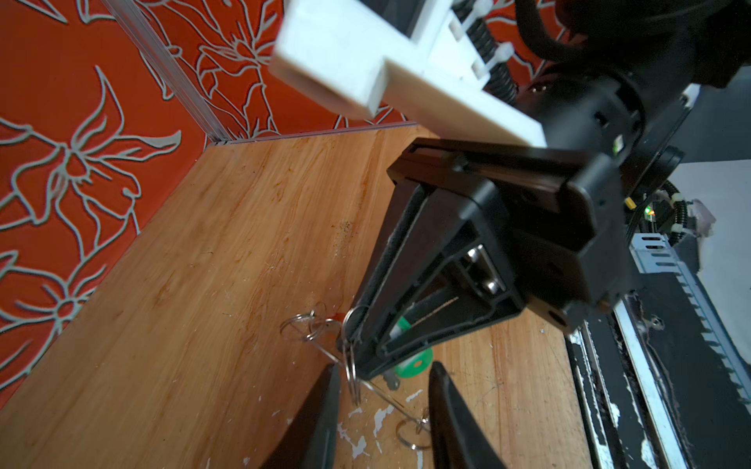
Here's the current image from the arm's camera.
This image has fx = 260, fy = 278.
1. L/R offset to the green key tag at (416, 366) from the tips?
0.8 in to the right
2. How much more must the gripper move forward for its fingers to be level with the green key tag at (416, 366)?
1.2 in
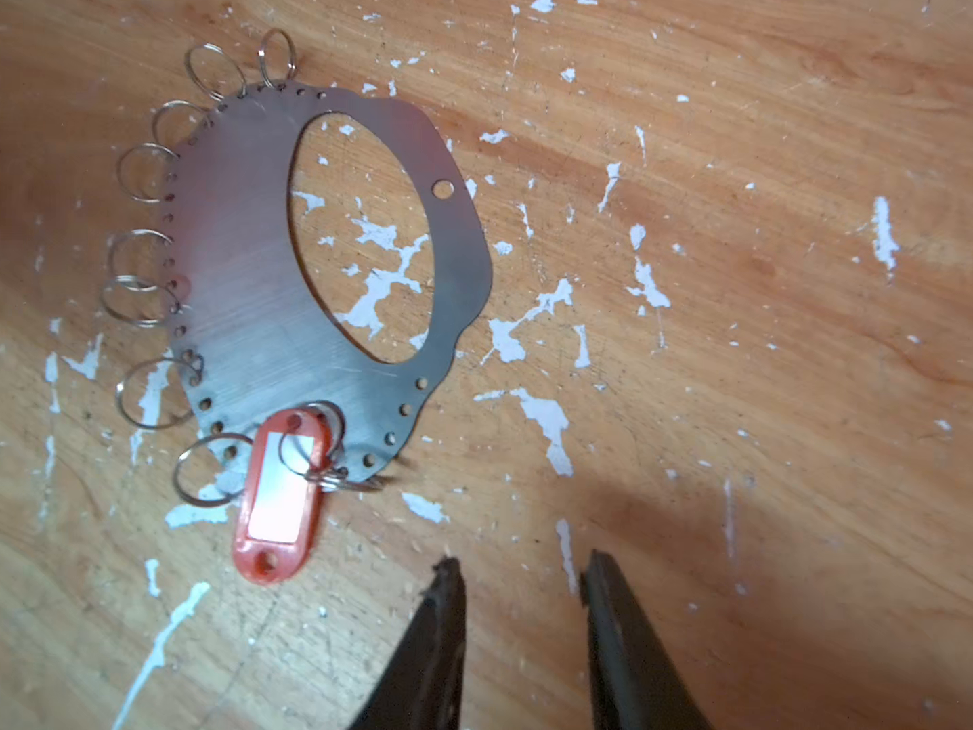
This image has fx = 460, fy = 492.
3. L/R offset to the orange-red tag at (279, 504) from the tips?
3.2 in to the left
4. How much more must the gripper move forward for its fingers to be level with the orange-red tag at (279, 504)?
1.7 in
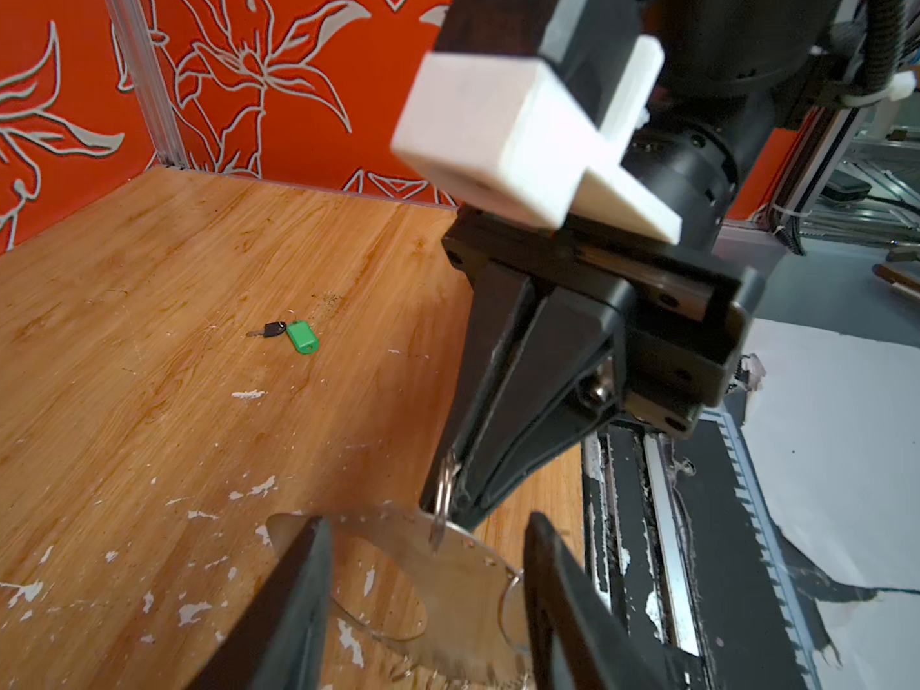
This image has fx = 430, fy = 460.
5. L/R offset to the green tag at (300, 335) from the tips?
5.0 in to the left
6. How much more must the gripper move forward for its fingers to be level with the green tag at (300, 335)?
12.7 in
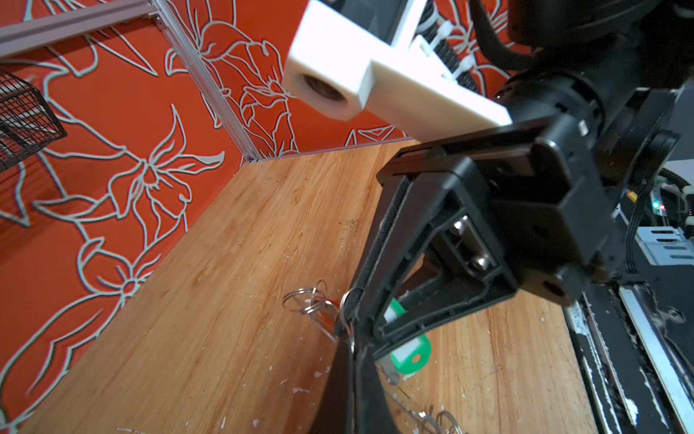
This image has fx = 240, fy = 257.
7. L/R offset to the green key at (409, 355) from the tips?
1.2 in to the right
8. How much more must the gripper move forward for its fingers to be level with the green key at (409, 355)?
0.6 in
